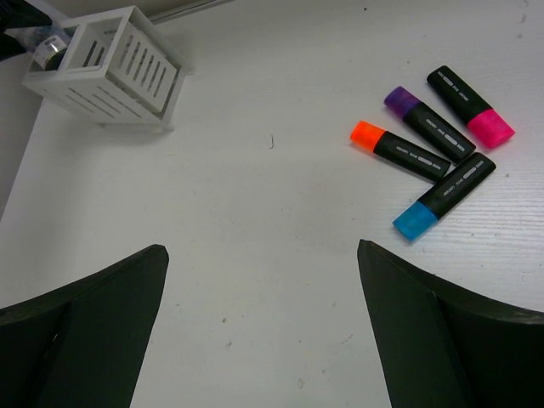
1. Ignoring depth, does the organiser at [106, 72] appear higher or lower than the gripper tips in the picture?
higher
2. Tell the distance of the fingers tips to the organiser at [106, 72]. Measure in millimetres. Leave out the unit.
372
